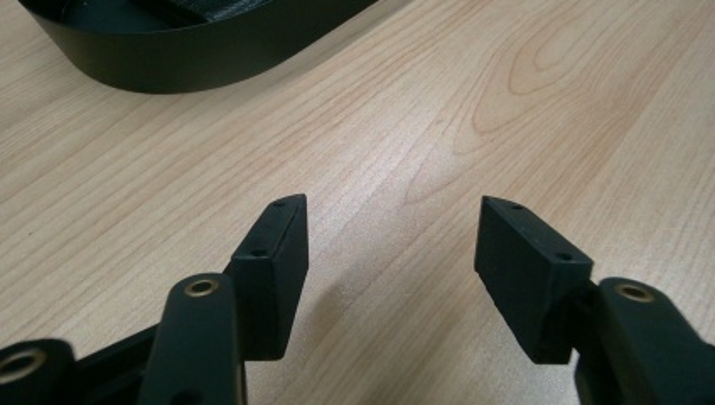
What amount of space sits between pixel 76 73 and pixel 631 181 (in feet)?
0.817

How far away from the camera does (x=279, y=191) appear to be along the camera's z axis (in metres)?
0.139

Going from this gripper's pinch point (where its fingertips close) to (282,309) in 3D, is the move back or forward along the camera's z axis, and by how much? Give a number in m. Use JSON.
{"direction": "back", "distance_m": 0.037}

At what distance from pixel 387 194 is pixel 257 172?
52 mm

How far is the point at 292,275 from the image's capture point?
0.085m

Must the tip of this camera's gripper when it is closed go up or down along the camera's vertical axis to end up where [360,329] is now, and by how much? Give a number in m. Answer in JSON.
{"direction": "down", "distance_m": 0.032}

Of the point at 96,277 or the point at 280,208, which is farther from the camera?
the point at 96,277

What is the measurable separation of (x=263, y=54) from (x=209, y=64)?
2.4 cm

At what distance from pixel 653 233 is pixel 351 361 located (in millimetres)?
113

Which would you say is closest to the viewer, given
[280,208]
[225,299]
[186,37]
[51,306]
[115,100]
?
[225,299]

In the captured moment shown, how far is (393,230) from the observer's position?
5.11 inches

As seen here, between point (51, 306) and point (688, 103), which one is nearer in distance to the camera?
point (51, 306)

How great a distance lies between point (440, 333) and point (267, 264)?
6.6cm

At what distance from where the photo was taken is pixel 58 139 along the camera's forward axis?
0.155m

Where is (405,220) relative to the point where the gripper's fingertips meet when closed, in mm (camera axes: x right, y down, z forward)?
(8, -1, 18)

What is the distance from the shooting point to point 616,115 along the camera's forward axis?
15.4cm

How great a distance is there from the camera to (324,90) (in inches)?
6.55

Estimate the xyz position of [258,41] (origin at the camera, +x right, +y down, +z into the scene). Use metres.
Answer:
(-0.043, -0.071, 0.160)

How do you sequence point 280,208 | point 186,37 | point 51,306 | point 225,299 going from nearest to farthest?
point 225,299 → point 280,208 → point 51,306 → point 186,37

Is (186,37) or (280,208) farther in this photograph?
(186,37)

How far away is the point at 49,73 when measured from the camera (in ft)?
0.578

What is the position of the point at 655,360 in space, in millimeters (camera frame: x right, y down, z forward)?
(41, 22, 51)

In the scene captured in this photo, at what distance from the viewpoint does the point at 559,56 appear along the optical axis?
0.174m

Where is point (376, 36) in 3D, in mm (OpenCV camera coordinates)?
(10, -85, 186)

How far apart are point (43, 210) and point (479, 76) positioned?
0.617 feet

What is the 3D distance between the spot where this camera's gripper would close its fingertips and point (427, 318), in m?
0.031

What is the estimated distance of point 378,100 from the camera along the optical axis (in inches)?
6.39
